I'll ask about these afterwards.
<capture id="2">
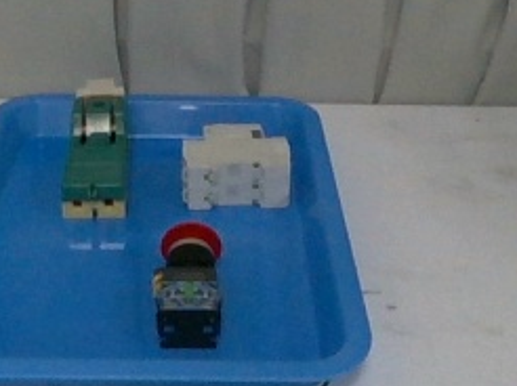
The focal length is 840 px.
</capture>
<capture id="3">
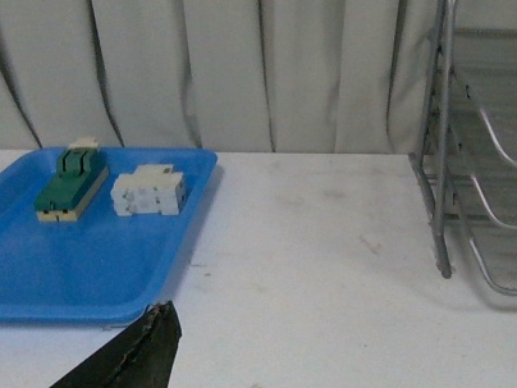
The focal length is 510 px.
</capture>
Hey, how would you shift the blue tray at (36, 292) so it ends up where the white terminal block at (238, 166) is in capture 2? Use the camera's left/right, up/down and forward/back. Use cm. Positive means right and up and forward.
12.9, 8.1, 6.5
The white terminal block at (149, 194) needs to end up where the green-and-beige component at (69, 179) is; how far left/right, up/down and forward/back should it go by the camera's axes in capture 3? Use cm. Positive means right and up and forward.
-11.2, 1.8, 3.1
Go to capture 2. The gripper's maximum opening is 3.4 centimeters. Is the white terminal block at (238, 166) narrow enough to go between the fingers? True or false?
false
